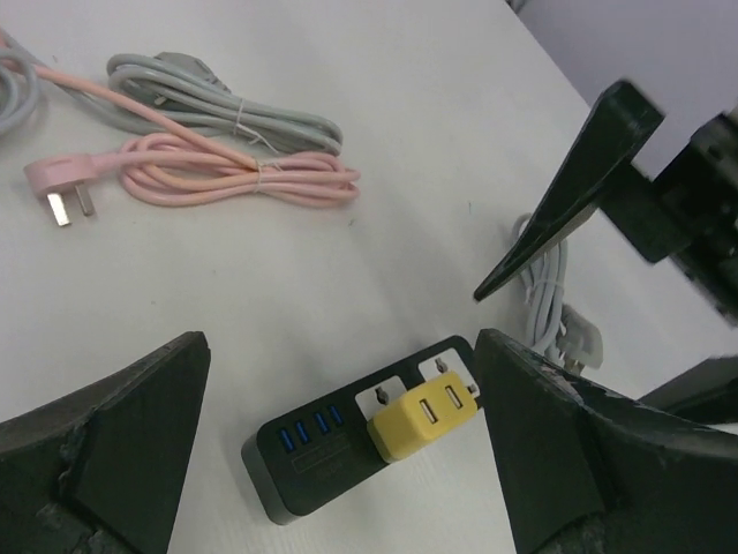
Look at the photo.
<question>Which direction, left or right in the image, do you nudge the yellow USB charger plug to move it nearer the black plastic power strip?</question>
<answer>left</answer>
<question>In a horizontally flipped copy of this photo, is the black plastic power strip to the right or left of the yellow USB charger plug?</question>
<answer>right</answer>
